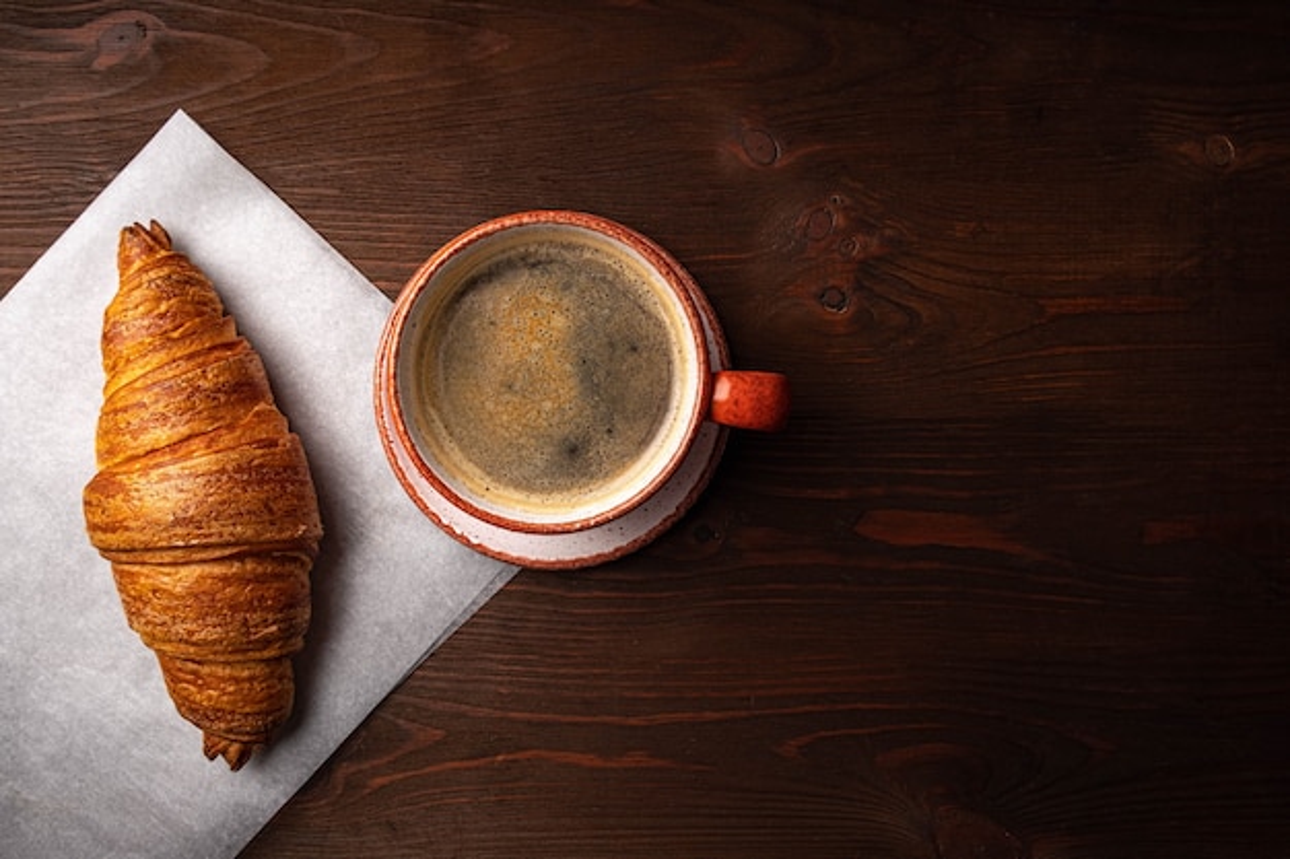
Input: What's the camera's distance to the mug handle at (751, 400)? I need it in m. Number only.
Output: 0.457
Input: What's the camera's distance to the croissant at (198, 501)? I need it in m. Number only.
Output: 0.476
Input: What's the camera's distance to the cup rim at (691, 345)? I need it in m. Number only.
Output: 0.479
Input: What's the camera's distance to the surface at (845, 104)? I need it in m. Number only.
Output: 0.523
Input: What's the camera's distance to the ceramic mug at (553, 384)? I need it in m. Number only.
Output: 0.488
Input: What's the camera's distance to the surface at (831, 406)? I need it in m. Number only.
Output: 0.520
